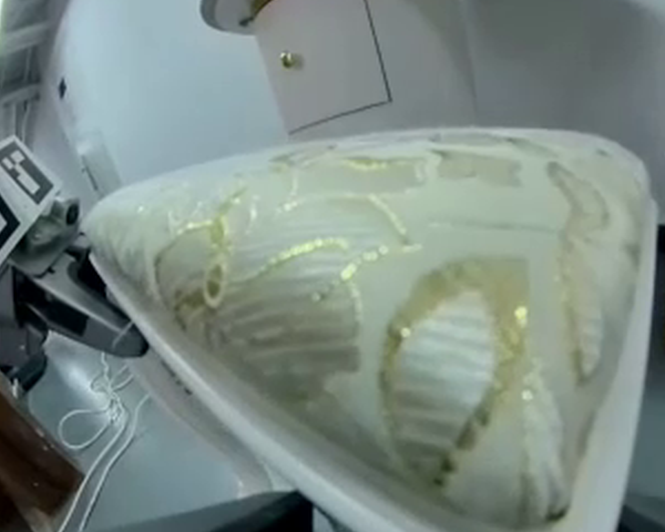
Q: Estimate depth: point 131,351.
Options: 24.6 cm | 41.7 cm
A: 24.6 cm
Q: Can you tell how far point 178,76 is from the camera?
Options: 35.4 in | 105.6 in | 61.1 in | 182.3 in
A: 35.4 in
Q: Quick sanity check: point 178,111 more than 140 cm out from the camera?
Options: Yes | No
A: No
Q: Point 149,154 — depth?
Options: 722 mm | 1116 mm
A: 1116 mm
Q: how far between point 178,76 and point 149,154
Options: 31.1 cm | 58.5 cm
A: 31.1 cm
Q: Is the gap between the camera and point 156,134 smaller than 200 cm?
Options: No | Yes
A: Yes
